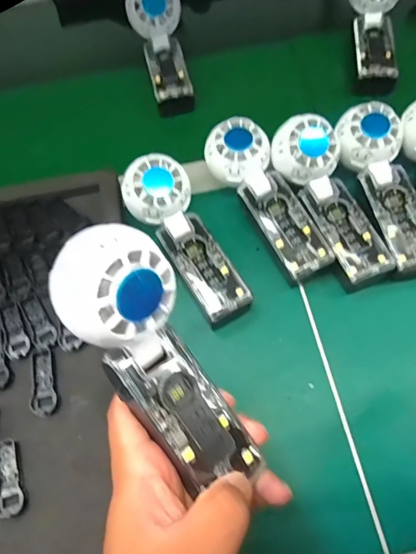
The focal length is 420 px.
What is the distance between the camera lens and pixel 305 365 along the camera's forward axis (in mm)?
358

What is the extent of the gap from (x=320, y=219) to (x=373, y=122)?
105 mm

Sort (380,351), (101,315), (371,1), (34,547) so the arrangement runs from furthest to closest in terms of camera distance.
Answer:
(371,1)
(380,351)
(34,547)
(101,315)

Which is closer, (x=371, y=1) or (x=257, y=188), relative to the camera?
(x=257, y=188)

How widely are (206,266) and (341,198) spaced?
14.5cm

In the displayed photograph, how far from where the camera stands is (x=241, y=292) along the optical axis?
36.5 cm

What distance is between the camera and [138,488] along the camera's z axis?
0.692ft

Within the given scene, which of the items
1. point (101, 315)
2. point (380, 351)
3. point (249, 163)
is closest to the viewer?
point (101, 315)

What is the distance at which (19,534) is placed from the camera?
30.4 cm

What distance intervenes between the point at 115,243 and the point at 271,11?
0.66 m

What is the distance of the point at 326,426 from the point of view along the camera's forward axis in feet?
1.10

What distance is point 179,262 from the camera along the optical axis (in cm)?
38.5

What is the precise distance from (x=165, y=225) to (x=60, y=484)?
9.25 inches

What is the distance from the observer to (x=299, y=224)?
0.39 m

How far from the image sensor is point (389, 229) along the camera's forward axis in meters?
0.38

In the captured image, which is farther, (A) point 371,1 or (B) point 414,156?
(A) point 371,1

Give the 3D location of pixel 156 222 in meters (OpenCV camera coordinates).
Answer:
(-0.048, -0.052, 0.399)

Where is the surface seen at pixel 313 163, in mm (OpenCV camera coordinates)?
(98, -105, 391)

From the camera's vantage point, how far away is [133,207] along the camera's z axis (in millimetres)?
391

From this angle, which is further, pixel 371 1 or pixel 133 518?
pixel 371 1

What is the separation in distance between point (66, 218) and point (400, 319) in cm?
33.3

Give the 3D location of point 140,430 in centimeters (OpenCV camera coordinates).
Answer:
(-3.8, 8.7, 23.6)

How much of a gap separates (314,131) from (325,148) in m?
0.02
